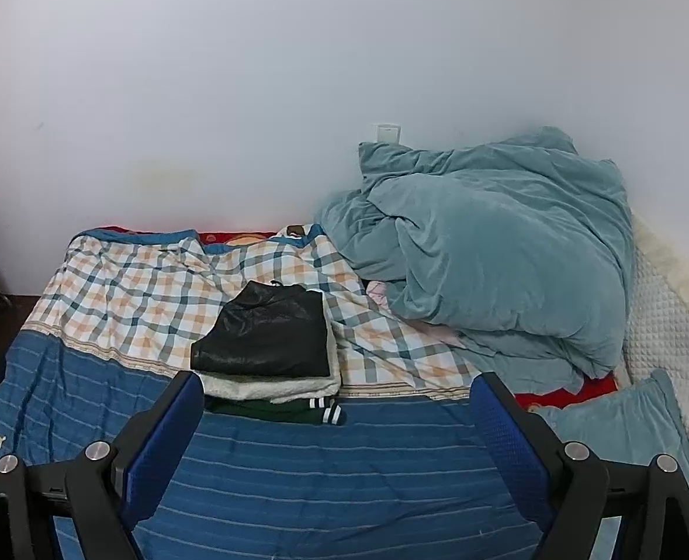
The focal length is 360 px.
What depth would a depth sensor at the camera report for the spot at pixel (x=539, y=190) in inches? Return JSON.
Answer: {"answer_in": 36.7}
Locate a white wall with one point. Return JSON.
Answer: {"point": [280, 55]}
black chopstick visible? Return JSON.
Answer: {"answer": false}
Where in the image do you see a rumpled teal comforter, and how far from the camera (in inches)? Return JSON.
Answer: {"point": [497, 253], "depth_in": 31.8}
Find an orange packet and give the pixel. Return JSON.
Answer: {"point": null}
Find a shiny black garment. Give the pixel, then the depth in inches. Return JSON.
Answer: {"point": [263, 335], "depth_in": 33.2}
